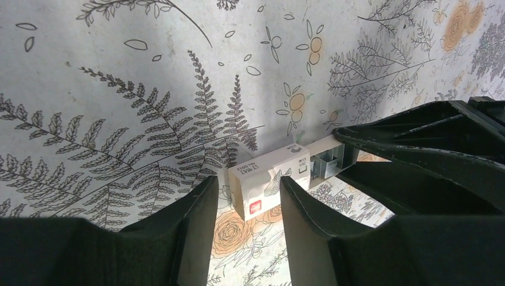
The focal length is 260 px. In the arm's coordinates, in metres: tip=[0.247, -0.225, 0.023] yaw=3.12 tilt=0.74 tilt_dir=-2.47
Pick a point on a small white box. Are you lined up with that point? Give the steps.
Small white box: at (255, 176)
Where the gripper would land if lowered straight down: (249, 177)
Gap right in the picture ≈ 0.000 m
Gap up in the picture ≈ 0.004 m
Picture right, in the arm's axes = (cos(yaw), sin(yaw)) = (cos(3.12), sin(3.12)) = (-1.000, 0.022)
Picture up, in the arm's axes = (-sin(yaw), cos(yaw)) = (-0.022, -1.000)
Move = gap right × picture right + gap up × picture up = 0.000 × (-1.000, 0.022) + 0.004 × (-0.022, -1.000) = (0.000, -0.004) m
Goal = tip + move = (0.247, -0.225) + (0.000, -0.004) = (0.247, -0.229) m
Length of the move = √(0.000² + (-0.004)²) = 0.004 m
Lined up (within 0.02 m)? 0.004 < 0.02, so yes
